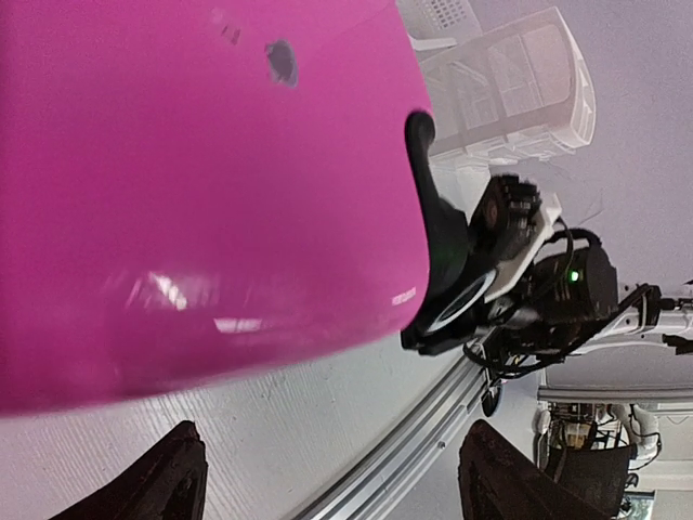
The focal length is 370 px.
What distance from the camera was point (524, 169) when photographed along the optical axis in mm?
709

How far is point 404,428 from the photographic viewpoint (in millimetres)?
428

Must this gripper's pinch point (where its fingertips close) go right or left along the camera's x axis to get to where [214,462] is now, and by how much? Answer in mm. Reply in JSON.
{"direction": "left", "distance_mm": 103}

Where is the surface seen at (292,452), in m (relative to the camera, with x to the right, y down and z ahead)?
(-0.043, 0.191, 0.322)

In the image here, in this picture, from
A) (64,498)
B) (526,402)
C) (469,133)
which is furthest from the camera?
(526,402)

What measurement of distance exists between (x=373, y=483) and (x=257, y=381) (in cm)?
20.3

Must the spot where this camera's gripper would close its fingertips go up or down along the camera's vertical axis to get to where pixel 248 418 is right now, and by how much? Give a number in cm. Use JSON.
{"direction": "down", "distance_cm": 9.1}

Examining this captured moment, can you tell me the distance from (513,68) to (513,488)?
505mm

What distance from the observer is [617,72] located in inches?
19.78

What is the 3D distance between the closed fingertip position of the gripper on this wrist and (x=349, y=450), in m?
0.324

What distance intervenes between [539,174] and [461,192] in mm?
233

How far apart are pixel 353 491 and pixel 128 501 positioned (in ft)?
1.226

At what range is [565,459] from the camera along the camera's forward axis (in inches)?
54.86

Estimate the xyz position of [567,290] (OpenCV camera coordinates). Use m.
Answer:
(0.165, 0.026, 0.230)

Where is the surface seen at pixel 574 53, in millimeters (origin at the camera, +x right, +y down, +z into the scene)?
(299, -254, 354)

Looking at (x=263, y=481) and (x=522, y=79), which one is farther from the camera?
(x=522, y=79)

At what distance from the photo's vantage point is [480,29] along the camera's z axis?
57.2 cm

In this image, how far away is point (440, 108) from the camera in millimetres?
507

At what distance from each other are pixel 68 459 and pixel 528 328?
1.284 ft

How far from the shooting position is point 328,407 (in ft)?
1.176

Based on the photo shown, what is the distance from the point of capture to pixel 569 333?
29.4 cm

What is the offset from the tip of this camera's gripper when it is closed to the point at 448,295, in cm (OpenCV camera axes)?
(6.9, -2.8, 12.6)

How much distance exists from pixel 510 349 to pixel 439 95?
0.468 metres

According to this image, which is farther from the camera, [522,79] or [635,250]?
[635,250]

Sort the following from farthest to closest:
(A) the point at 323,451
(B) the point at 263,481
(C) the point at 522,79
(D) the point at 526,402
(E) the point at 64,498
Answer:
(D) the point at 526,402, (C) the point at 522,79, (A) the point at 323,451, (B) the point at 263,481, (E) the point at 64,498

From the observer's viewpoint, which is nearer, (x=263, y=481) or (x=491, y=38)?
(x=263, y=481)

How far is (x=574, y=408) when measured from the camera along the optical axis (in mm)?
2264
